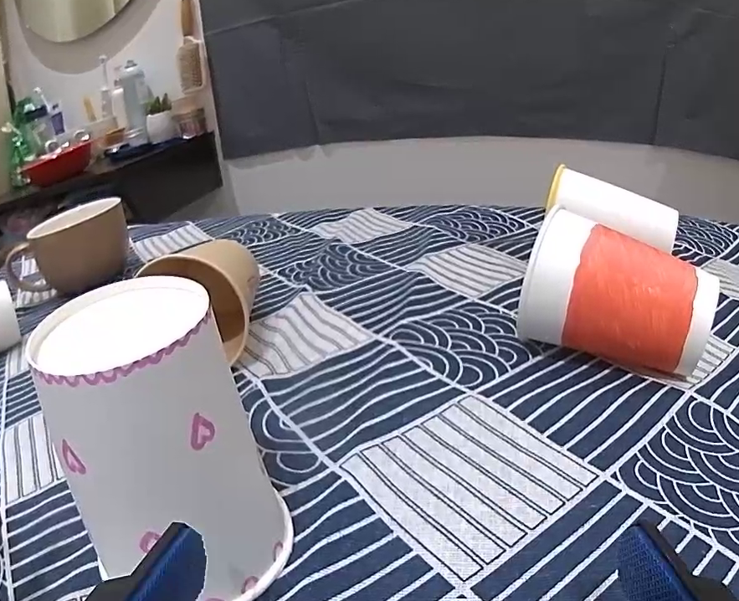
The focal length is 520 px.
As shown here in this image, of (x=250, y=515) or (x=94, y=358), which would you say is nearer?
(x=94, y=358)

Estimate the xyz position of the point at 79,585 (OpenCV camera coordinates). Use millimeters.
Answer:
(-111, 100, 147)

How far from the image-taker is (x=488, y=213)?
0.48 meters

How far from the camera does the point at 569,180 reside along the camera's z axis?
0.33 metres

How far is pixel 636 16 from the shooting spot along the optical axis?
770mm

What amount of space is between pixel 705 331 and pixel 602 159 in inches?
32.54

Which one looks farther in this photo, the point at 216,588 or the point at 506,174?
the point at 506,174

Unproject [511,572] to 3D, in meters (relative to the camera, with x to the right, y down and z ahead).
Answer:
(0.045, 0.085, 0.142)

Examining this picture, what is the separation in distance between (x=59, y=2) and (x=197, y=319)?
146.4cm

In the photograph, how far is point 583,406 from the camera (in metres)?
0.21

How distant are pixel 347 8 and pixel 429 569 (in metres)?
1.02

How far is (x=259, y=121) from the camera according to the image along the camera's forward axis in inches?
42.19

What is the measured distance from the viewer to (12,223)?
40.46 inches

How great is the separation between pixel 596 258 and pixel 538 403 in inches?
2.83

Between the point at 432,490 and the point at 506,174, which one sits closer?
the point at 432,490

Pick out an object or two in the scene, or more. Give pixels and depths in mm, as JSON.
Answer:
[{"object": "plain white cup", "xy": [616, 212], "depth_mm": 313}, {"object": "orange-banded cup", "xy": [618, 302], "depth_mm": 213}]

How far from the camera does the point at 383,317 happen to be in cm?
31.0

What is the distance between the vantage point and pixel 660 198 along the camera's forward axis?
35.66 inches
